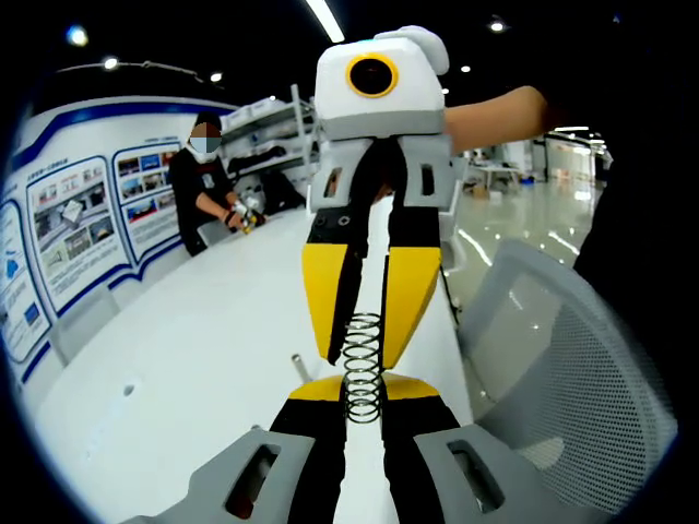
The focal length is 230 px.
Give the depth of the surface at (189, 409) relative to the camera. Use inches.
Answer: Approx. 9.3 inches.
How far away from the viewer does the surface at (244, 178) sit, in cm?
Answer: Approx. 250.6 centimetres.
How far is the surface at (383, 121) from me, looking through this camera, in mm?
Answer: Approx. 117 millimetres.
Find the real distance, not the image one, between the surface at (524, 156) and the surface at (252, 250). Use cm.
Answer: Approx. 618.4 centimetres.
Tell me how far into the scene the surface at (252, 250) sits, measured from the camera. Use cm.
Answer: Approx. 93.7 centimetres.
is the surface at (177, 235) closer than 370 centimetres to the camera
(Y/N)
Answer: Y.
